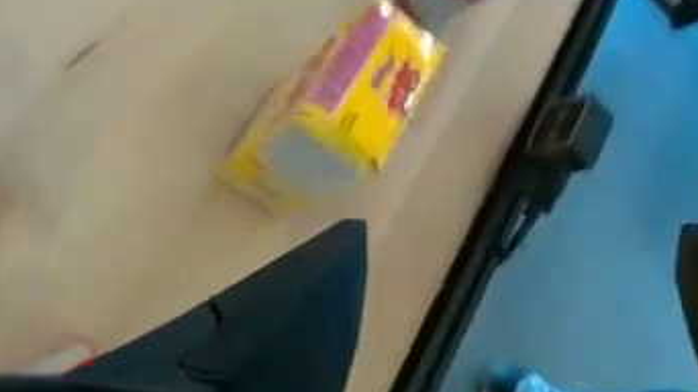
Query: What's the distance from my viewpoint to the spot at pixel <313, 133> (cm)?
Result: About 25.9 cm from the camera.
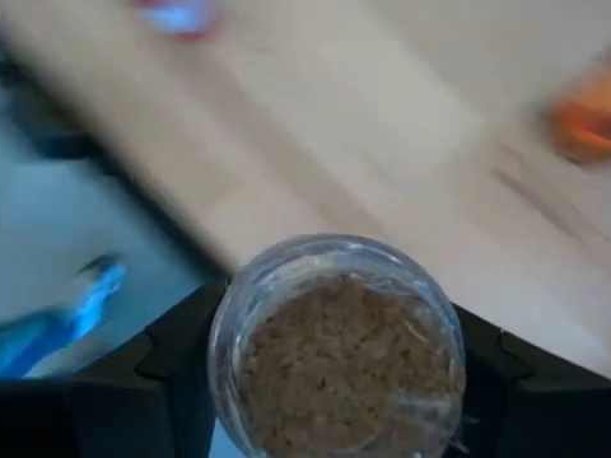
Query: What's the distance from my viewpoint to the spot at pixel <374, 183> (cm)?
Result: About 28.7 cm from the camera.
